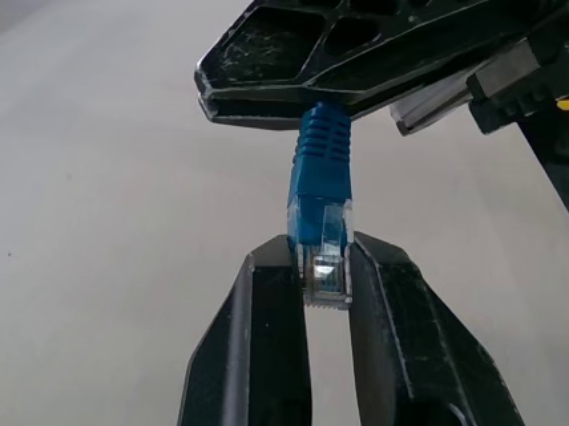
Between the spot at column 36, row 134 and the spot at column 523, row 82, what's the distance in centimetres? Roughly is fine. Just the number. -> 26
Tell me how far into the scene the spot at column 499, row 69 sits, measured from the camera. (Unit: centimetres) Roughly is fine. Just the number. -> 11
Find the distance between the spot at column 7, row 247 and the camera. (Unit: centimetres) Roughly is fine. Just the number. -> 22
The spot at column 311, row 145 and the spot at column 495, row 165: which is further from the camera? -> spot at column 495, row 165
